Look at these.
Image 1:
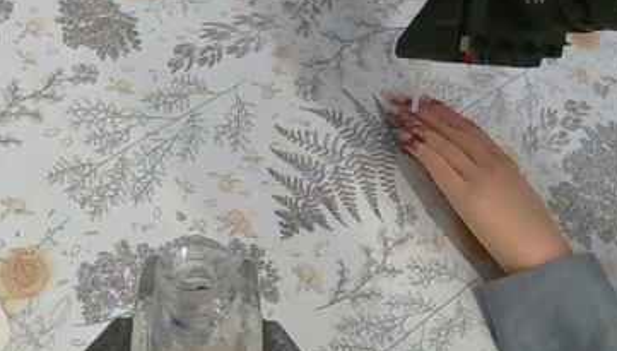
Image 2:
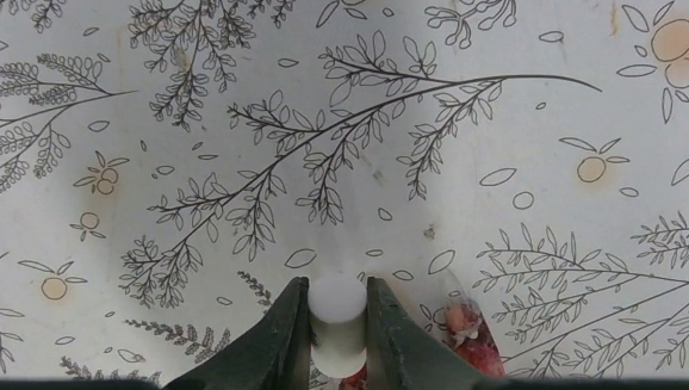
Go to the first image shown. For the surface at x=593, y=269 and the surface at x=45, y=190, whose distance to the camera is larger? the surface at x=593, y=269
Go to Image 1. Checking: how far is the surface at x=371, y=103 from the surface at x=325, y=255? about 14.3 centimetres
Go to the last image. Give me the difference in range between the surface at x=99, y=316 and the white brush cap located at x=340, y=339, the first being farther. about 4.3 centimetres
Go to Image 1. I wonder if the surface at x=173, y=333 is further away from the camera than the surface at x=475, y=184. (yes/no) no
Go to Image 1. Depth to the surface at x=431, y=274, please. about 52.9 centimetres
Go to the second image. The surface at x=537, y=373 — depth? about 17.2 centimetres
